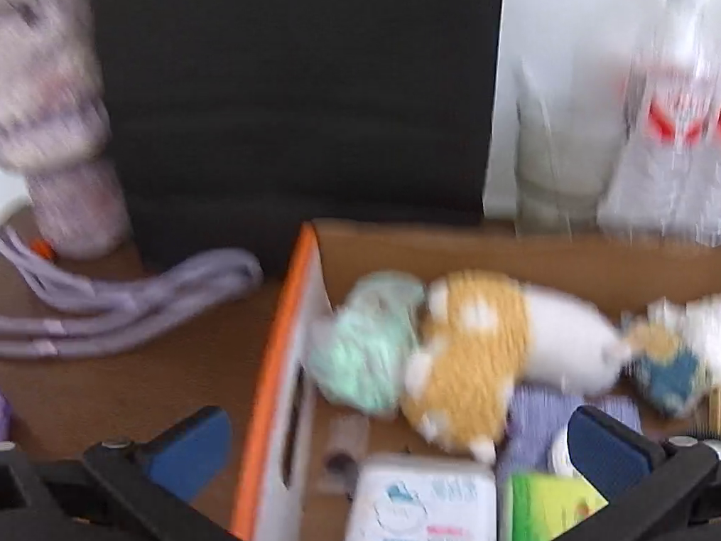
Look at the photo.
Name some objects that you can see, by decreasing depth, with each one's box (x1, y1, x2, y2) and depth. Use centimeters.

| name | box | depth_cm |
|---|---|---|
| orange and white plush | [401, 272, 630, 464] | 27.0 |
| purple package | [496, 384, 642, 485] | 27.0 |

